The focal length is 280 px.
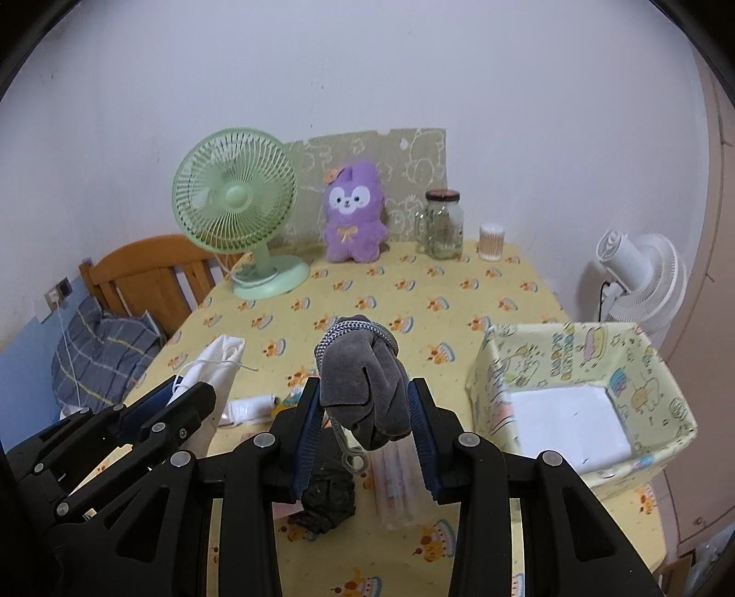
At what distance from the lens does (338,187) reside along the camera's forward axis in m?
0.570

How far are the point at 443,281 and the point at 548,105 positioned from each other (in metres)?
0.529

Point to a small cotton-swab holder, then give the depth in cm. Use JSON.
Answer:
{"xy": [492, 237], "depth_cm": 53.3}

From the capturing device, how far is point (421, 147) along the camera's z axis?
549mm

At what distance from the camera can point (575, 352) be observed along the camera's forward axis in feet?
0.750

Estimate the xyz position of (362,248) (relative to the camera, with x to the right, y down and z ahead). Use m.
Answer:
(-0.007, -0.140, 0.587)

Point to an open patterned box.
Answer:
[662, 391]

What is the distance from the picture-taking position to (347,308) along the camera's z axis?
0.464m

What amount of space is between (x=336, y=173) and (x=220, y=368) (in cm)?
54.5

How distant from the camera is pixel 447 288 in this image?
1.587 ft

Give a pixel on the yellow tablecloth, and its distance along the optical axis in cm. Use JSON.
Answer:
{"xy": [414, 294], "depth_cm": 47.9}

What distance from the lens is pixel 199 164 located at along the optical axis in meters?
0.336

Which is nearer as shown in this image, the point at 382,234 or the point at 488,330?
the point at 488,330

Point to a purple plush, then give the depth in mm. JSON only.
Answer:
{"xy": [352, 211], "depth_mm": 560}

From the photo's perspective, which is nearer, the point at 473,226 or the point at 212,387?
the point at 212,387

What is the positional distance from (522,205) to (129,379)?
125.5 cm

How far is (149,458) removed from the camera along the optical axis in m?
0.071

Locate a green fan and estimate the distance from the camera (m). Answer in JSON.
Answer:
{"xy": [239, 207], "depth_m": 0.389}

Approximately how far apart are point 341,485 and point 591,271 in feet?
2.873

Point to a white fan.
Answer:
(639, 276)

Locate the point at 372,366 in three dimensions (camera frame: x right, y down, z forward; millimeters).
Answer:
(3, 19, 104)

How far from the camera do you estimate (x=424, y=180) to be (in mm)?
595

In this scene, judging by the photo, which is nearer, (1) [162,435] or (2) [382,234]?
(1) [162,435]
